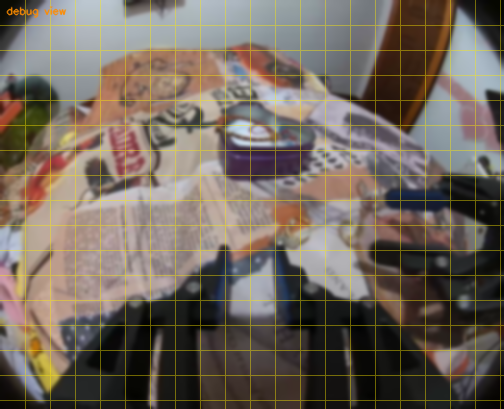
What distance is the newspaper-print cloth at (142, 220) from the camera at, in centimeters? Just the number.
14.5
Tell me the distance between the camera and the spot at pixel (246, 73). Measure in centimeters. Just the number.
54.3
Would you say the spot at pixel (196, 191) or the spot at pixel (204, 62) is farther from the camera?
spot at pixel (204, 62)
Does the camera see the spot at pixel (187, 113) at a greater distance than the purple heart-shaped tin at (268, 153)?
yes
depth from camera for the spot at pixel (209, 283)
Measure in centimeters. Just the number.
8.1
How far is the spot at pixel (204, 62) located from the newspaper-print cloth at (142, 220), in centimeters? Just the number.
59.2
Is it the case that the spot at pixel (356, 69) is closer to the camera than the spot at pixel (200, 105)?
no
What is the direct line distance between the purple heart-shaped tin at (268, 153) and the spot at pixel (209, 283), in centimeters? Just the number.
11.0
